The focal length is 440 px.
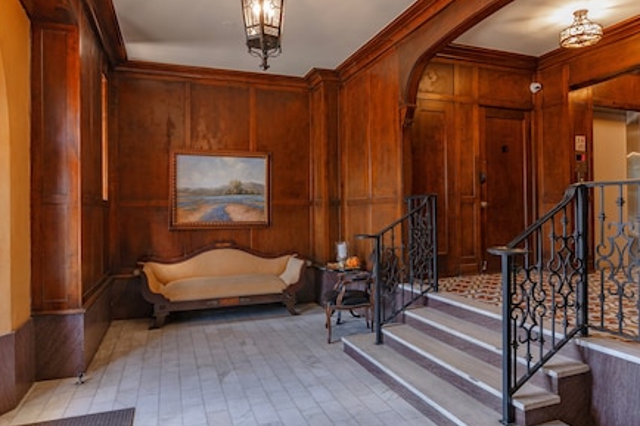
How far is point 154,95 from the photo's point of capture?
6006mm

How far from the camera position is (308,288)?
21.3 ft

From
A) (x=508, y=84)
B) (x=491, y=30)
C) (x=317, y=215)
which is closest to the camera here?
(x=491, y=30)

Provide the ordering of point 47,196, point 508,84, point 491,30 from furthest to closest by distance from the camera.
point 508,84, point 491,30, point 47,196

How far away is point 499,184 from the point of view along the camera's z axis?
560 cm

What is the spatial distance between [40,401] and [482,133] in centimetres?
526

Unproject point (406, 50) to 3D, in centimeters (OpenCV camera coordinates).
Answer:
(94, -176, 468)

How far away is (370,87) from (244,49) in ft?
5.37

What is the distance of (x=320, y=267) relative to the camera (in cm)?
638

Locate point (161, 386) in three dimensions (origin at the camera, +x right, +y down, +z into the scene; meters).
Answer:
(-1.27, 1.40, 3.57)

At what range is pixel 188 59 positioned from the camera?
18.9ft

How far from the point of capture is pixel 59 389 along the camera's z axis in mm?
3533

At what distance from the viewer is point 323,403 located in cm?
321

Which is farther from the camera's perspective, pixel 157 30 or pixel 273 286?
pixel 273 286

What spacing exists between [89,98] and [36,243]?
1.45 metres

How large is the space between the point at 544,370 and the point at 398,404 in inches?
40.8

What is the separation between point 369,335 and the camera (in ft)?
14.4

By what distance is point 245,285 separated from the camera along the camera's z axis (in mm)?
5664

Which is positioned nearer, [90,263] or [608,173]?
[90,263]

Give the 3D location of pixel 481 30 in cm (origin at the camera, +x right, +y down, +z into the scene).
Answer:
(177, -200, 468)

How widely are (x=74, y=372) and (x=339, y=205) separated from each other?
3841 mm

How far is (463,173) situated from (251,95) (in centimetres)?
323

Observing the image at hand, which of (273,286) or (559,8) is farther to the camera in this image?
(273,286)
